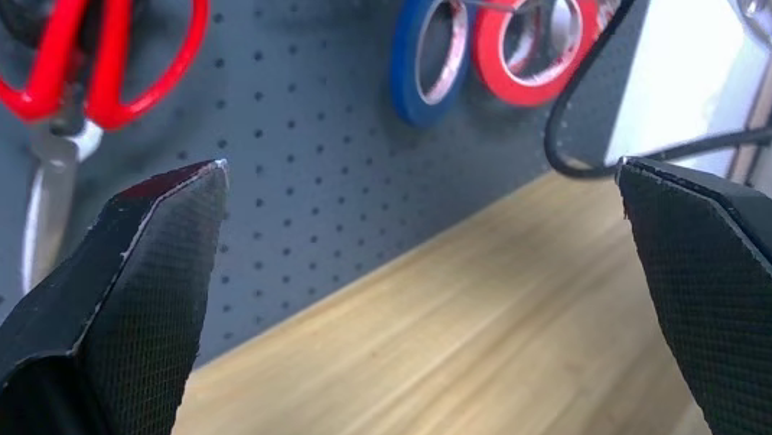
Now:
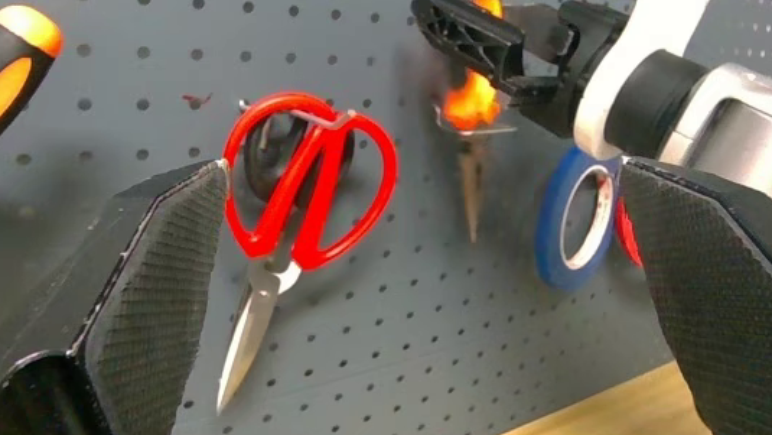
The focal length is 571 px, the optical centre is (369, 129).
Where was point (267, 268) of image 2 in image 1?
[55, 132]
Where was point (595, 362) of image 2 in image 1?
[458, 192]
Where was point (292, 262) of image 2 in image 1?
[88, 122]
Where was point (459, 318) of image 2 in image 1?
[316, 166]
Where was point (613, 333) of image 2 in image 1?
[474, 163]
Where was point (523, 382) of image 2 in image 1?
[388, 221]
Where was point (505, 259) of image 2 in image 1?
[360, 99]
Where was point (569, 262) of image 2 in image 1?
[426, 97]
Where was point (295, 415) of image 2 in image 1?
hidden
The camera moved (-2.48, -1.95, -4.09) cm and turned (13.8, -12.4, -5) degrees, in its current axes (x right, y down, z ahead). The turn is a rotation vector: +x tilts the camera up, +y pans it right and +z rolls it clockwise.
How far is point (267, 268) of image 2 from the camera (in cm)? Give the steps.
Match in image 1: (55, 132)
Lens distortion: small
With the camera's turn undone = (55, 132) rotated by (-13.8, 12.4, 5) degrees = (191, 245)
Parallax in x = 191 - 267 = -76 px
Pixels from centre = 191 - 369 = -178 px
Depth = (focal length * move right - pixels from centre * move ahead) / parallax = (571 * (-2.48) - (-178) * (-4.09)) / (-76) = (-1416.08 - 728.02) / (-76) = -2144.1 / (-76) = 28.2 cm
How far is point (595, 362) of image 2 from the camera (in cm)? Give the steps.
Match in image 1: (458, 192)
Lens distortion: small
With the camera's turn undone = (458, 192) rotated by (-13.8, 12.4, 5) degrees = (588, 362)
Parallax in x = 588 - 595 = -7 px, too small to triangulate
Estimated depth ≈ 49.6 cm
